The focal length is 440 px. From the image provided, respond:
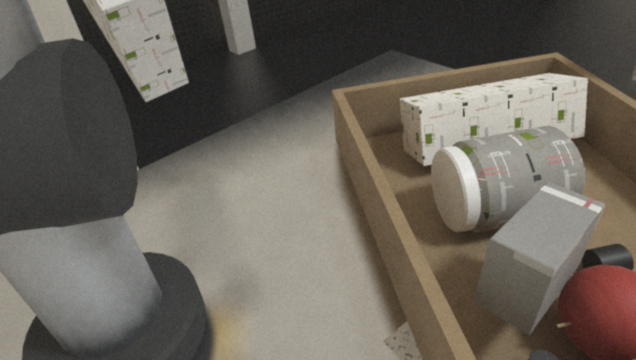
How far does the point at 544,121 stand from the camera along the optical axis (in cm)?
49.6

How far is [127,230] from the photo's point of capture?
0.32 metres

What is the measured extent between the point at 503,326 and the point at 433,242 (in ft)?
0.34

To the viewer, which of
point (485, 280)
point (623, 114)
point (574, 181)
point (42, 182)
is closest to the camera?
point (42, 182)

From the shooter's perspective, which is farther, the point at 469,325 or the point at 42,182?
the point at 469,325

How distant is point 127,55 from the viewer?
1.610 ft

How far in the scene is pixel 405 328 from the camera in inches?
14.33

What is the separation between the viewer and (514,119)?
49.0cm

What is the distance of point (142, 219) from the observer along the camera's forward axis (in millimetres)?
503

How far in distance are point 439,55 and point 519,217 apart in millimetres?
2578

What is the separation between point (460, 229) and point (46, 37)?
3.737ft

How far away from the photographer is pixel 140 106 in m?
2.52

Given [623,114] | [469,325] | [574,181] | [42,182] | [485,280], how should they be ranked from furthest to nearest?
[623,114], [574,181], [469,325], [485,280], [42,182]

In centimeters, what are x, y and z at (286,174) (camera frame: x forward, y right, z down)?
(54.5, -3.9, -0.7)

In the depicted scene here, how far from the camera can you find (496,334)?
35.0 cm

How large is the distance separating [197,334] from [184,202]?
0.20 meters

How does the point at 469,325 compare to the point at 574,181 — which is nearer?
the point at 469,325

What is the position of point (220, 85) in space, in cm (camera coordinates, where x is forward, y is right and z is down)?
(264.3, -58.7, -56.9)

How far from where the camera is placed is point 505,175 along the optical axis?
382 millimetres

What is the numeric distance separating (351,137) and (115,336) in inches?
11.31

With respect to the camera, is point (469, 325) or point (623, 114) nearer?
point (469, 325)

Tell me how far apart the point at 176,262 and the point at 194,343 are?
7.5 cm

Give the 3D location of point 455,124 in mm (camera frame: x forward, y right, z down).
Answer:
(482, 151, -61)
